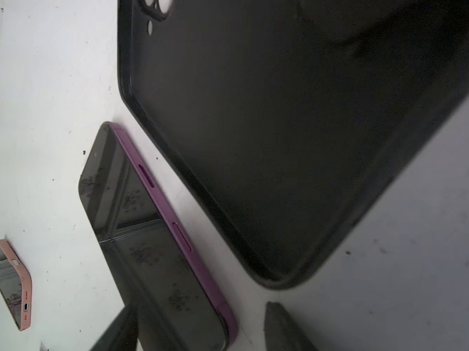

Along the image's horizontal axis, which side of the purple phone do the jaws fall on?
right
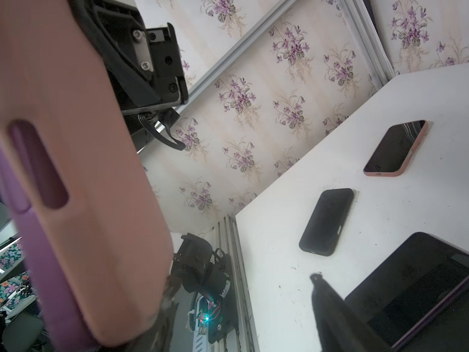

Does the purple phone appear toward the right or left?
right
